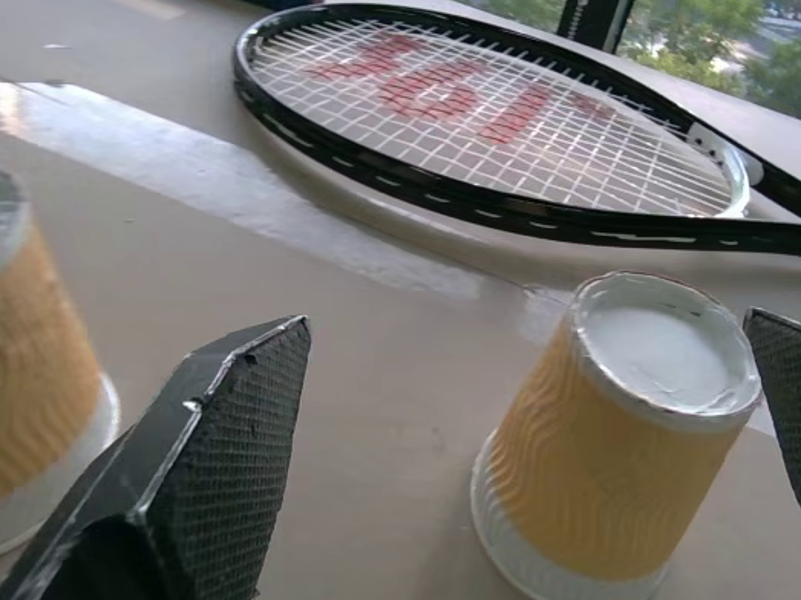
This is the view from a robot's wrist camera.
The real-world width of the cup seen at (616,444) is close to two inches.
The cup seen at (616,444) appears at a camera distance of five inches.
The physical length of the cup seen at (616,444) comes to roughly three inches.
